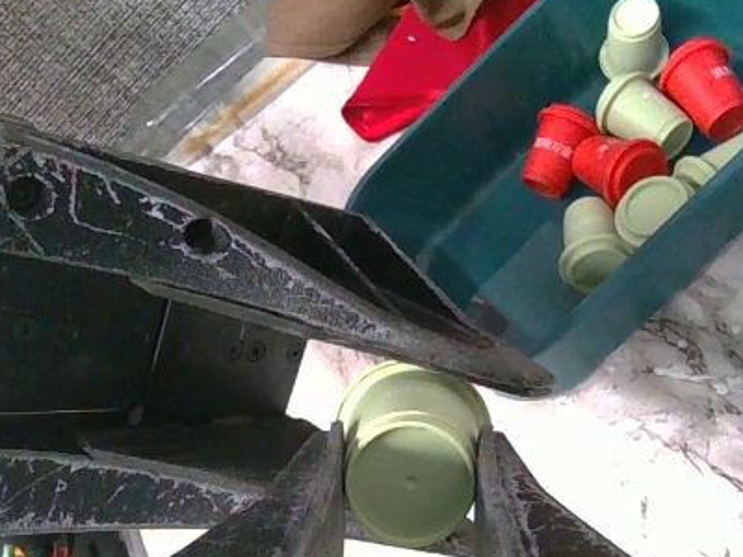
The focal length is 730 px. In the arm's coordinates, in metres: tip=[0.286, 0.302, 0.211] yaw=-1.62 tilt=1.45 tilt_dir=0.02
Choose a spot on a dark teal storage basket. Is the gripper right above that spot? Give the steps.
Dark teal storage basket: at (448, 194)
Where the gripper would land: (394, 452)
Offset right in the picture ≈ -0.066 m, ignoring height (the point only appears right of the landing spot because of the viewpoint)
Offset up in the picture ≈ 0.243 m
Picture right, in the arm's axes = (cos(yaw), sin(yaw)) = (cos(-1.62), sin(-1.62)) = (-0.049, -0.999)
Picture up, in the arm's axes = (-sin(yaw), cos(yaw)) = (0.999, -0.049)
Move = offset right · picture right + offset up · picture up = -0.066 · (-0.049, -0.999) + 0.243 · (0.999, -0.049) = (0.246, 0.054) m
Target = tip + move = (0.286, 0.302) + (0.246, 0.054) = (0.532, 0.356) m
Length of the move = √(0.246² + 0.054²) = 0.252 m
Lined up (within 0.02 m)? 0.252 ≥ 0.02, so no
